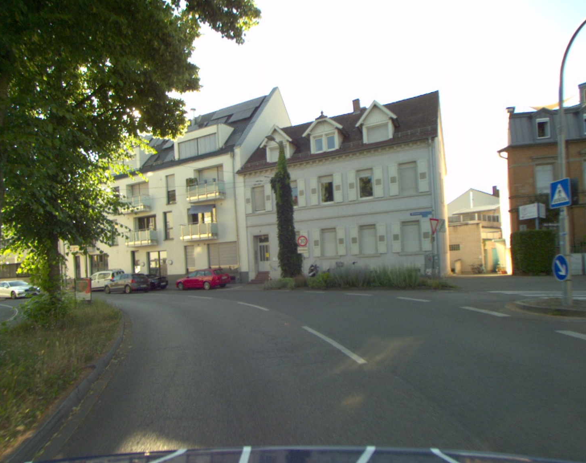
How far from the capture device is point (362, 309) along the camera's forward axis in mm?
11100

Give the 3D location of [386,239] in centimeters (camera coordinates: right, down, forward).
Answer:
(560, 54, 2389)

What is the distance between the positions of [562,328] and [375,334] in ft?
11.8

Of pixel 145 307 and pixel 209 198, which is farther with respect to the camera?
pixel 209 198

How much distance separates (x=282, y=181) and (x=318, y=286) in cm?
647

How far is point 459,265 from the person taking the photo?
41.6 m

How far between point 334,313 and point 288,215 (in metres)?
11.2

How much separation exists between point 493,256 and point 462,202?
33070 millimetres

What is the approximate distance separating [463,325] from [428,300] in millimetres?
4605

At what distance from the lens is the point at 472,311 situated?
986cm

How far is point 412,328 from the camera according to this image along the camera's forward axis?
8014 mm

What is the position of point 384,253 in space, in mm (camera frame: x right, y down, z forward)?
(5476, 1461, 23864)

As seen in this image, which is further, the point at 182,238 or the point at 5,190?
the point at 182,238

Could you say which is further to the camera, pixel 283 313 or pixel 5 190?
pixel 283 313

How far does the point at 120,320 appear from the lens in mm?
9951

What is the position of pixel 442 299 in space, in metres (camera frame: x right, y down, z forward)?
(4.86, 2.32, 12.89)

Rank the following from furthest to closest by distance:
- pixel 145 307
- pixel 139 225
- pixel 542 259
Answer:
pixel 139 225, pixel 542 259, pixel 145 307

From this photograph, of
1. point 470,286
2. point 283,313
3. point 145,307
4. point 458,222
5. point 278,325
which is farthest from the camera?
point 458,222

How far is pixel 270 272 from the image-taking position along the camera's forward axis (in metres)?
26.6

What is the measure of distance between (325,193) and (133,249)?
1797cm

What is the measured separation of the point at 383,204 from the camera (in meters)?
24.1

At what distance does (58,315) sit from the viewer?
8681mm

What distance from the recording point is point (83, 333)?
317 inches
